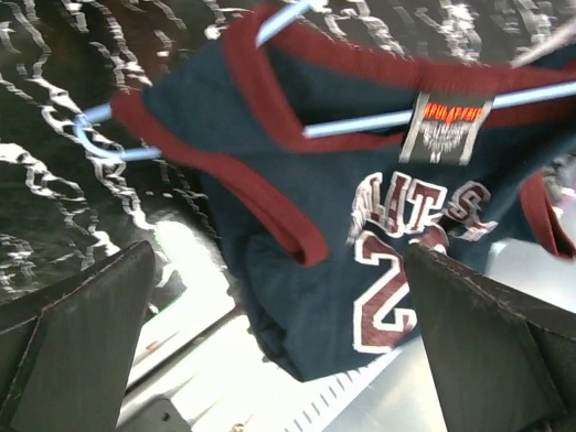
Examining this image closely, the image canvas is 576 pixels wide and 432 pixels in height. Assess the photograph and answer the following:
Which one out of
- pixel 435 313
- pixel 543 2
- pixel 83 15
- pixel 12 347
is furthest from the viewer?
pixel 543 2

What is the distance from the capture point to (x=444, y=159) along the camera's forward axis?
24.6 cm

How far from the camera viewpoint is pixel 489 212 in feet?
1.145

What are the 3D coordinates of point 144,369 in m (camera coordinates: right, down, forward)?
(-0.116, 0.124, 0.349)

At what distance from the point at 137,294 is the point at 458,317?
0.094m

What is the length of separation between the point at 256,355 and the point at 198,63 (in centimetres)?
27.1

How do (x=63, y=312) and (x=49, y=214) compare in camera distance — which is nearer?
(x=63, y=312)

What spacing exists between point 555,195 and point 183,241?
48.1cm

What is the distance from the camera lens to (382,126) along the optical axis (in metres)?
0.228

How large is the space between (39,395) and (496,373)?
0.303 ft

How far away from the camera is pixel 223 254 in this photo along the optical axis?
382 mm

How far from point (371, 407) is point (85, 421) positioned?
366 millimetres

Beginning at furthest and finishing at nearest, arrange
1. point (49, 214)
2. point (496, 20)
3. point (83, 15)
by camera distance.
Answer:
point (496, 20), point (83, 15), point (49, 214)

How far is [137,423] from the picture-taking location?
0.335 meters

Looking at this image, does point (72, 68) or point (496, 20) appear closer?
point (72, 68)

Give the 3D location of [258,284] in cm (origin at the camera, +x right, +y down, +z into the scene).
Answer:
(-2.5, 5.8, 36.7)

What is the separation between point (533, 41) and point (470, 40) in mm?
125

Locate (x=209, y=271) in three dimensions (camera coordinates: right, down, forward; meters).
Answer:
(-0.069, 0.048, 0.378)

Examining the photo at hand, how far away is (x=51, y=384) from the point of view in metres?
0.087

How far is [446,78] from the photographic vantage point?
0.681 ft

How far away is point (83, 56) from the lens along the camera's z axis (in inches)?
14.25

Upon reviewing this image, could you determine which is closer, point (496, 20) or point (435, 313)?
point (435, 313)

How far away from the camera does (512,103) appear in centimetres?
22.0
